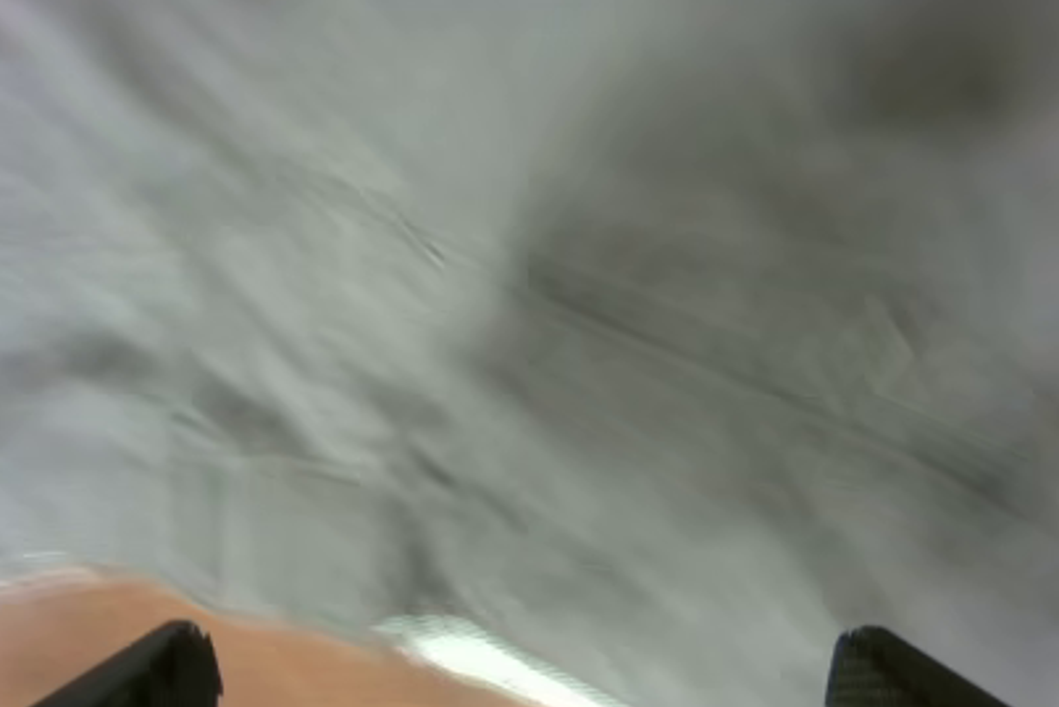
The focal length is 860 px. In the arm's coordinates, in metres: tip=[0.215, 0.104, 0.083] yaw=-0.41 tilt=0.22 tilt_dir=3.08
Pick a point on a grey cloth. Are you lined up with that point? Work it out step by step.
Grey cloth: pixel (671, 279)
Going straight down, the gripper lands at: (618, 317)
Gap right in the image ~ 0.010 m
Gap up in the image ~ 0.009 m
Image right, in the arm's axes = (cos(yaw), sin(yaw)) = (cos(-0.41), sin(-0.41)) = (0.917, -0.399)
Image up, in the arm's axes = (-sin(yaw), cos(yaw)) = (0.399, 0.917)
Move = gap right * image right + gap up * image up = 0.010 * (0.917, -0.399) + 0.009 * (0.399, 0.917) = (0.013, 0.004) m
Target = tip + move = (0.215, 0.104) + (0.013, 0.004) = (0.228, 0.108) m
Distance to move = sqrt(0.013**2 + 0.004**2) = 0.014 m
Lined up (within 0.02 m)? 0.014 < 0.02, so yes
